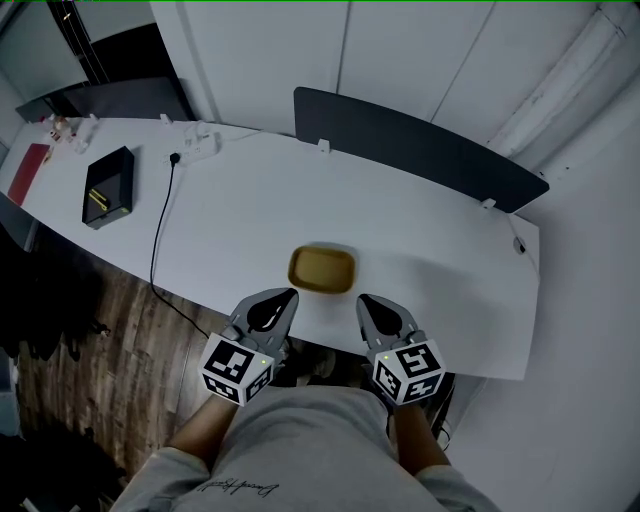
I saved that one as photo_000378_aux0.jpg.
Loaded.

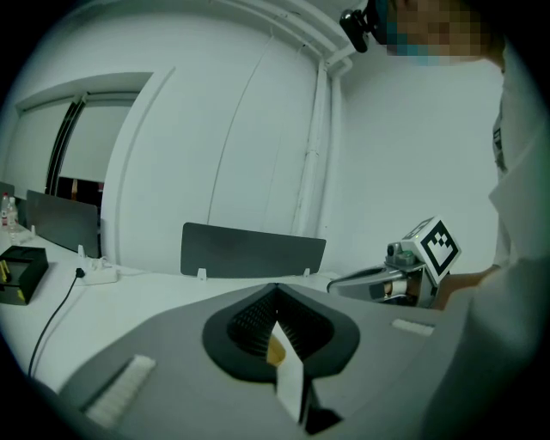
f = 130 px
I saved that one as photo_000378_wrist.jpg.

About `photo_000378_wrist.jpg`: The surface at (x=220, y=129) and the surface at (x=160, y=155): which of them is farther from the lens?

surface at (x=220, y=129)

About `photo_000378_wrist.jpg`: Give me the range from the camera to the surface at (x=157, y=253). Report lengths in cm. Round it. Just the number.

49

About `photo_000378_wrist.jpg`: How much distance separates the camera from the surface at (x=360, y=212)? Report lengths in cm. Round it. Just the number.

82

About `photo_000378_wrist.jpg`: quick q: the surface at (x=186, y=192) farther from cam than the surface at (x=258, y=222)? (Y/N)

N.

